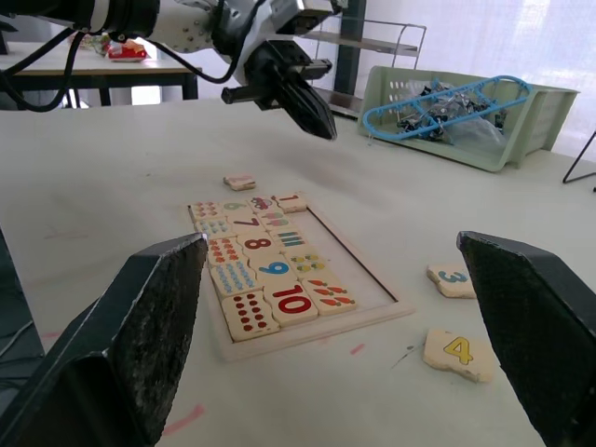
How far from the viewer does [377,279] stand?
26.7 centimetres

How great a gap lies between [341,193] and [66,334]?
0.360m

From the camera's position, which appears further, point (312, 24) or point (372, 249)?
point (312, 24)

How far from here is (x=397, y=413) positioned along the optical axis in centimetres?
17.4

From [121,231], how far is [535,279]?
30.8 cm

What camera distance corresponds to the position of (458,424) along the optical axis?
17.0 cm

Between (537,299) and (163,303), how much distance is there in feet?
0.239

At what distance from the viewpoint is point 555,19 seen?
26.79 inches

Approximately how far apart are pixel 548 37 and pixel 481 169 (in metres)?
0.403

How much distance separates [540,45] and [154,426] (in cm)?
89.7

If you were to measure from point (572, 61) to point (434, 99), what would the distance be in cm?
29.1

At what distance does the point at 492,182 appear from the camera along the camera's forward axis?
467 millimetres

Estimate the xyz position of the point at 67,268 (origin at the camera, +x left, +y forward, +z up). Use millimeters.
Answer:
(164, 259, -33)

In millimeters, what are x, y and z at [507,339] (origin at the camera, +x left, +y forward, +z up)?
(-46, 79, -26)

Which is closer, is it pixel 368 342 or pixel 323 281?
pixel 368 342

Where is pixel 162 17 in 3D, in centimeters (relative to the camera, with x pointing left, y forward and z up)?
(12.4, 33.2, 18.8)

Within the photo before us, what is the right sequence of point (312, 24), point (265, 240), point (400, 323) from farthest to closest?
point (312, 24) > point (265, 240) > point (400, 323)

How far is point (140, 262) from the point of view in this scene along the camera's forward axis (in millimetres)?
73

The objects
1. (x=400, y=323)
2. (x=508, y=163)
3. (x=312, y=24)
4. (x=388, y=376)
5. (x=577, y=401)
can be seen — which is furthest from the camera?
(x=508, y=163)

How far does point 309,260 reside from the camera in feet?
0.917

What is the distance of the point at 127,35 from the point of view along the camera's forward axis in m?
0.332

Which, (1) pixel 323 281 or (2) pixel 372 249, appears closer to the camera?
(1) pixel 323 281

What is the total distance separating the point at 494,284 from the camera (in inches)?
3.33
